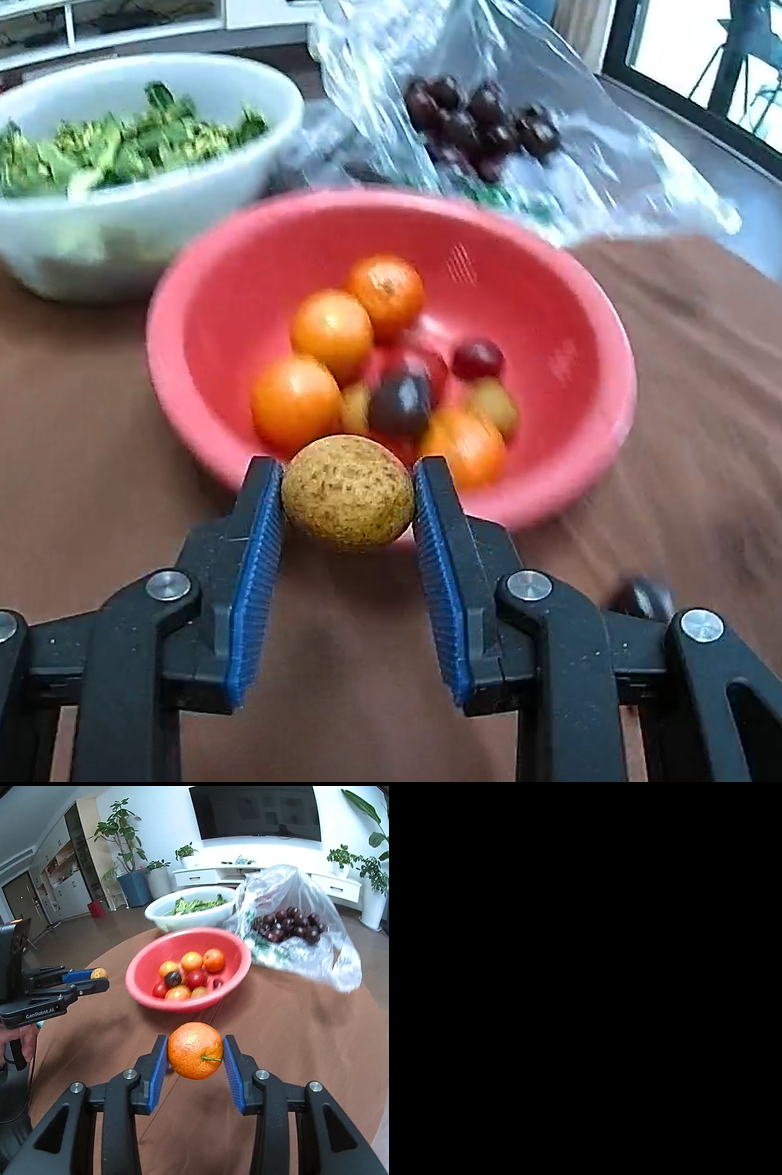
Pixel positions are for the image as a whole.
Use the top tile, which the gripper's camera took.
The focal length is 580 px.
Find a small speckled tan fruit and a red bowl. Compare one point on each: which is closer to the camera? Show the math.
Small speckled tan fruit: at (348, 495), depth ≈ 10.7 cm
Red bowl: at (216, 327), depth ≈ 24.5 cm
Comparison: 10.7 < 24.5
Closer: small speckled tan fruit
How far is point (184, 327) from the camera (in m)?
0.220
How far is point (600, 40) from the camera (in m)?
2.166
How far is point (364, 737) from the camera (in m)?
0.158
